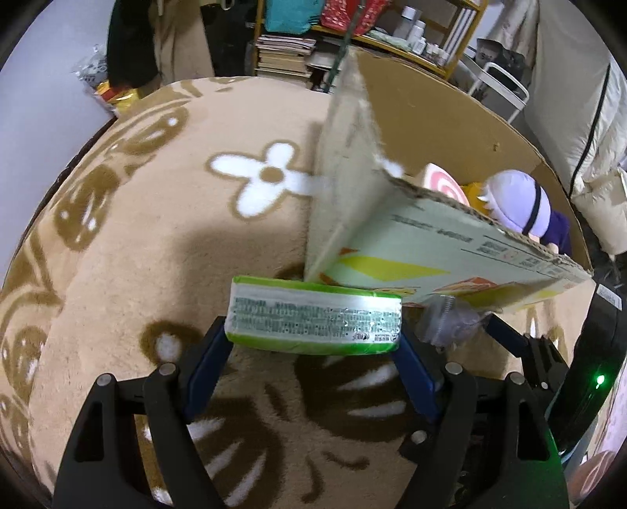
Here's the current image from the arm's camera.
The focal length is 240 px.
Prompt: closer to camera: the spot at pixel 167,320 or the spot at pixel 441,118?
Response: spot at pixel 167,320

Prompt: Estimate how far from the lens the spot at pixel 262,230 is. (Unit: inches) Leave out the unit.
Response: 6.7

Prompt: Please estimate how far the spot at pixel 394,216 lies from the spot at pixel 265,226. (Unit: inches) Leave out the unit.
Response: 4.7

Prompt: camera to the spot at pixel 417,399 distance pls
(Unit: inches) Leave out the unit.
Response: 2.8

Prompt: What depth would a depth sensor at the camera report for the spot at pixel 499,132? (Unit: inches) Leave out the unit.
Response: 6.0

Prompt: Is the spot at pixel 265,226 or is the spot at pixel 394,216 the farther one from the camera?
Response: spot at pixel 265,226

